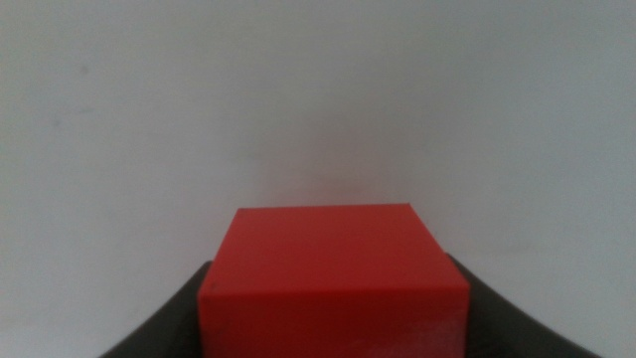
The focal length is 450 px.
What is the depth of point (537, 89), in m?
0.145
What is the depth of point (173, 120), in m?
0.144
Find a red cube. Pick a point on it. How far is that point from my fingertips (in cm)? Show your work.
Where the fingertips would meet: at (337, 289), depth ≈ 11.9 cm
Red cube: at (334, 282), depth ≈ 8.8 cm
Ahead = object depth - fingertip depth = 8.8 - 11.9 = -3.1 cm
Right of the fingertips ≈ -0.1 cm
Down from the fingertips ≈ -0.9 cm
Distance = sqrt(ahead^2 + right^2 + down^2) = sqrt((-3.1)^2 + (-0.1)^2 + (-0.9)^2) = 3.2 cm
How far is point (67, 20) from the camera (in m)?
0.137
